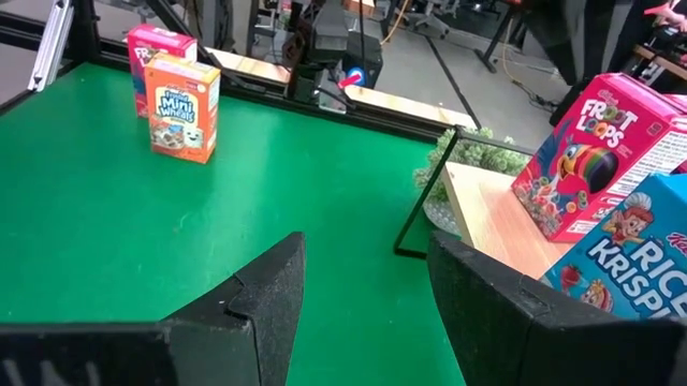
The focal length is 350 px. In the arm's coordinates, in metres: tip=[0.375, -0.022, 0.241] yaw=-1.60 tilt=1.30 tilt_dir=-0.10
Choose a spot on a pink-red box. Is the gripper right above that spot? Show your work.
Pink-red box: pixel (585, 150)
Where the gripper would land: below the picture
Gap right in the picture ~ 0.191 m
Gap up in the picture ~ 0.166 m
Picture right, in the arm's axes = (cos(yaw), sin(yaw)) = (cos(-1.60), sin(-1.60)) = (-0.029, -1.000)
Picture up, in the arm's axes = (-sin(yaw), cos(yaw)) = (1.000, -0.029)
Move = gap right * picture right + gap up * picture up = 0.191 * (-0.029, -1.000) + 0.166 * (1.000, -0.029) = (0.160, -0.196) m
Goal = tip + move = (0.375, -0.022) + (0.160, -0.196) = (0.535, -0.218) m
Distance to move = sqrt(0.160**2 + (-0.196)**2) = 0.253 m
Lined up (within 0.02 m)? 0.253 >= 0.02, so no
